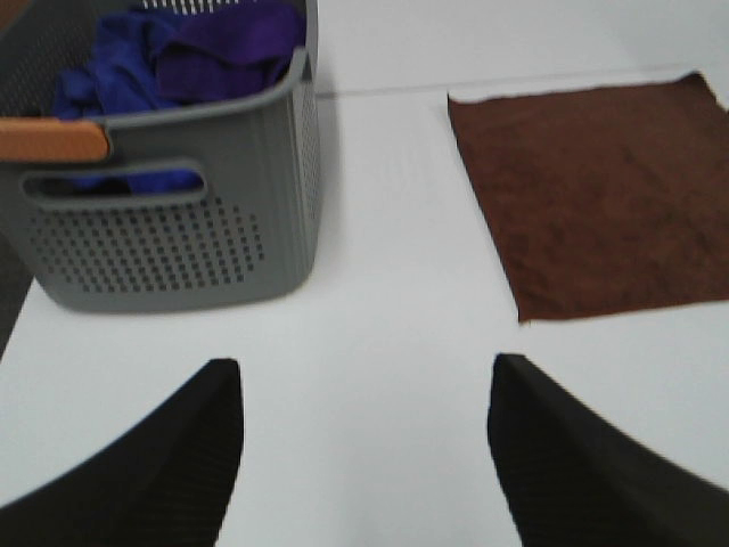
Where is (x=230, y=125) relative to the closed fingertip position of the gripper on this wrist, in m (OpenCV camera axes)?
(-0.083, -0.109, 0.234)

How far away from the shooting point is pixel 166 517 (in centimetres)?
7.8

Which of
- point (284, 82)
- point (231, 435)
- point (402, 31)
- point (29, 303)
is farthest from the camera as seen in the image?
point (402, 31)

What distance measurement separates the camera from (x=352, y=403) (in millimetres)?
420

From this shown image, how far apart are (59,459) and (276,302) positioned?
0.637ft

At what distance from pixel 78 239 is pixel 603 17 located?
0.791 meters

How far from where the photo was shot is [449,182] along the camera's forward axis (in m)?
0.593

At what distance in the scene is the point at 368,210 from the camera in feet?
1.866

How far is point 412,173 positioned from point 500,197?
97 mm

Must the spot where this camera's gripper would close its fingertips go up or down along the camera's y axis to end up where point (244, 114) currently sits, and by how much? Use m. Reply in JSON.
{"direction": "up", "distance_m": 0.115}

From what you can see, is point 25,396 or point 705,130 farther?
point 705,130

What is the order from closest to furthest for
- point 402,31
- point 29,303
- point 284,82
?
point 284,82 < point 29,303 < point 402,31

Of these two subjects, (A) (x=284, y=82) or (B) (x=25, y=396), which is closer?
(A) (x=284, y=82)

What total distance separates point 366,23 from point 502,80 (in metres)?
0.255

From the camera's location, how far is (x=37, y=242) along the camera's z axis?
41.5cm

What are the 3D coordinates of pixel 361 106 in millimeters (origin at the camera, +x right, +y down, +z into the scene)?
(-1, -177, 703)

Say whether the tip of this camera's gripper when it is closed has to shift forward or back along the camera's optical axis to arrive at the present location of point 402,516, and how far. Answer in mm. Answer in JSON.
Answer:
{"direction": "forward", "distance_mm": 244}

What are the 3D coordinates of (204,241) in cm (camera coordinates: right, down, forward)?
(-11.8, -0.6, 42.2)

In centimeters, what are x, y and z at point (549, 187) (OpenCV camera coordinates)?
(19.1, -6.2, 57.6)

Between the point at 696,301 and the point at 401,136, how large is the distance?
1.127ft

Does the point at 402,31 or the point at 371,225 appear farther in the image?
the point at 402,31

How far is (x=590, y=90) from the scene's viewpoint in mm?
698

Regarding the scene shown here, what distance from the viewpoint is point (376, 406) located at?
1.374 feet

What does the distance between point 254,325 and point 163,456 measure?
0.402 metres

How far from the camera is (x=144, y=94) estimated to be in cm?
54.5

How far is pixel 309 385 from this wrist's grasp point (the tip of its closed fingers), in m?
0.324

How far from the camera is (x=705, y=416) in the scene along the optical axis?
0.403 meters
